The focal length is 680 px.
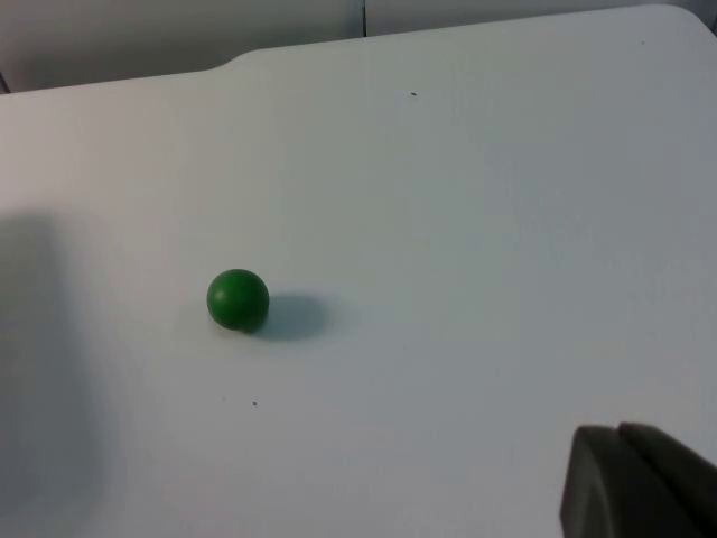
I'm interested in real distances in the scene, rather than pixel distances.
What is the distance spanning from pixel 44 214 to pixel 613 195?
46.9cm

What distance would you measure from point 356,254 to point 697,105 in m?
0.36

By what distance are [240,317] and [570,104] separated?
385mm

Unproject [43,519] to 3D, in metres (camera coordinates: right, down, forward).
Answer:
(-0.183, 0.135, 0.401)

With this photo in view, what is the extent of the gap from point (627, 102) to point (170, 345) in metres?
0.47

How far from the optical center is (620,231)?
533 mm

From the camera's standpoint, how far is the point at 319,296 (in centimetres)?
50.2

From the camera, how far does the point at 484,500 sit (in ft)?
1.30

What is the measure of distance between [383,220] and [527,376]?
177mm

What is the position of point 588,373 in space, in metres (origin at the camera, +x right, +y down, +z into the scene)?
(0.151, 0.056, 0.449)

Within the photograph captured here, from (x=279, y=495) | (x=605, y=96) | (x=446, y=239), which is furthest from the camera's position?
(x=605, y=96)

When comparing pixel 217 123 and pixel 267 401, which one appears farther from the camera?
pixel 217 123

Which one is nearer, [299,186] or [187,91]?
[299,186]

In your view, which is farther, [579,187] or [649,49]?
[649,49]

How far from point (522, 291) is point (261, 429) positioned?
211 mm

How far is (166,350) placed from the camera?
0.48 m

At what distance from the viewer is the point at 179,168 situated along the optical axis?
0.61 meters

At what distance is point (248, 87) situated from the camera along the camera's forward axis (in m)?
0.69

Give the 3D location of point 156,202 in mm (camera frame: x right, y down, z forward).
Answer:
(-170, -73, 579)

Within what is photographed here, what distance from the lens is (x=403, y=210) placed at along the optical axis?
1.834 feet

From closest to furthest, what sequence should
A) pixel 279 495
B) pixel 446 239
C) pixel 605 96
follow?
pixel 279 495 → pixel 446 239 → pixel 605 96

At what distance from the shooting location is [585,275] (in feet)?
1.66

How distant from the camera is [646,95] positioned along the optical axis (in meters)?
0.65
